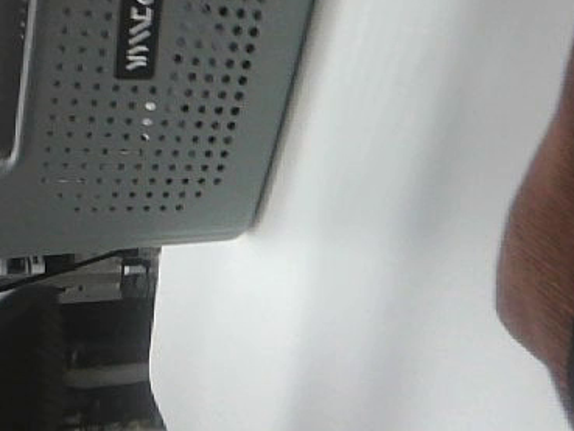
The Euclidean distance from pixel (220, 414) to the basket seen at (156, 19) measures 28 cm.
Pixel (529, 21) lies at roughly 26 cm from the camera.
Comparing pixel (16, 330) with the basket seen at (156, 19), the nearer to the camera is pixel (16, 330).
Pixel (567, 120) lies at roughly 20 cm from the camera.
